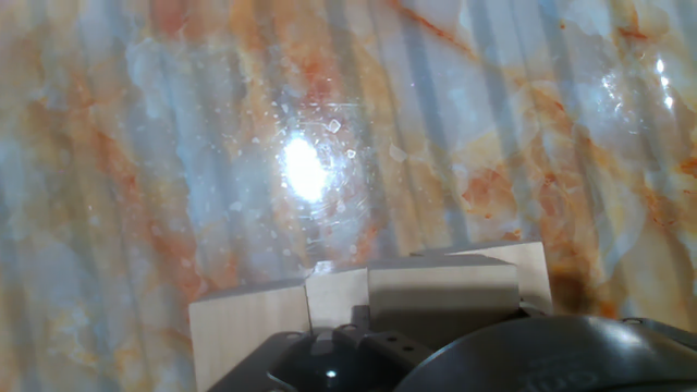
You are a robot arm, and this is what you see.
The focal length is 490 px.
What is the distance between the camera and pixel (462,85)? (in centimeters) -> Roughly 31.7 centimeters
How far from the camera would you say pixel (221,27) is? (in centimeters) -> Roughly 31.4 centimeters
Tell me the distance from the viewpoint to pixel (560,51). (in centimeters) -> Roughly 32.1 centimeters
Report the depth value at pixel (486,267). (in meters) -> Roughly 0.174 meters
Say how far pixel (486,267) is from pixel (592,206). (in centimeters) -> Roughly 17.6 centimeters
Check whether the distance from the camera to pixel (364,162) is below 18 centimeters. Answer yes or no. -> No
